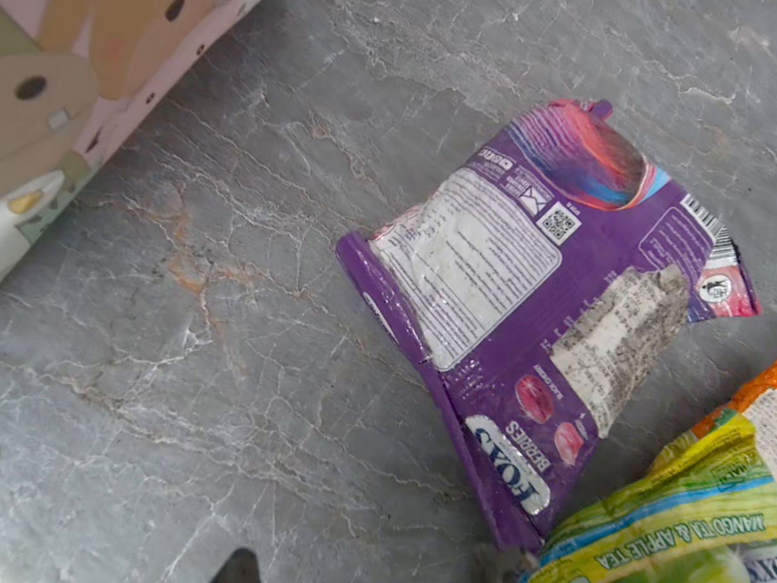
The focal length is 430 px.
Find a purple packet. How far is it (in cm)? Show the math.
Position in the image: (530, 284)
Edge pixels: (433, 397), (705, 210)
Size in pixels = sqrt((705 - 433)^2 + (397 - 210)^2) = 330 px
Physical size: about 12.8 cm
Depth = focal length * physical size / size in pixels = 430 * 12.8 / 330 = 16.7 cm
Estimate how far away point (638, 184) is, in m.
0.17
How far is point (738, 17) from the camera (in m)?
0.28
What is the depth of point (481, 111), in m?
0.22
